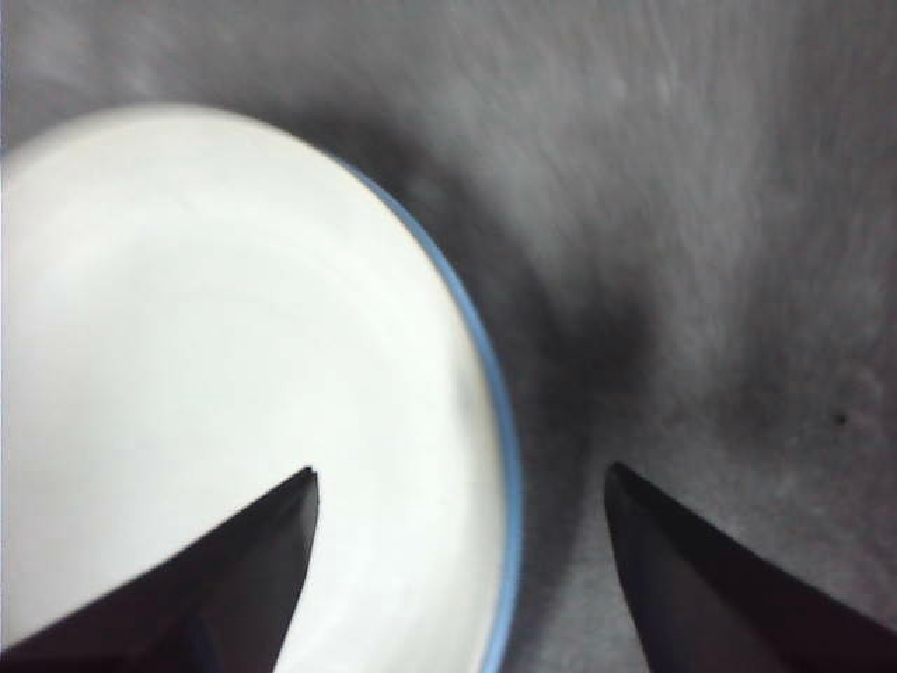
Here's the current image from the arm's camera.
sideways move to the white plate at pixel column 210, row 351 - Left 78 millimeters.
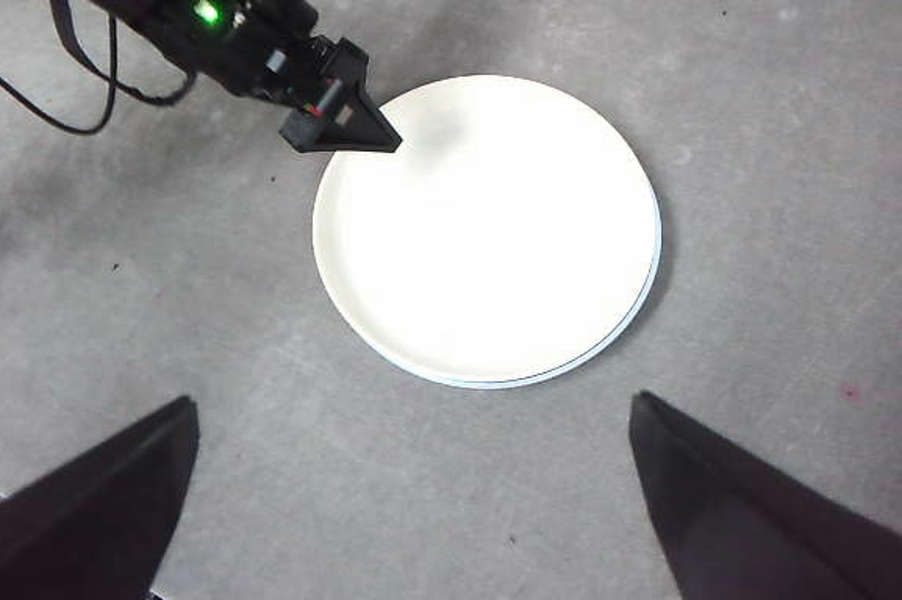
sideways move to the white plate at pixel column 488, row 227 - Right 47 millimeters.
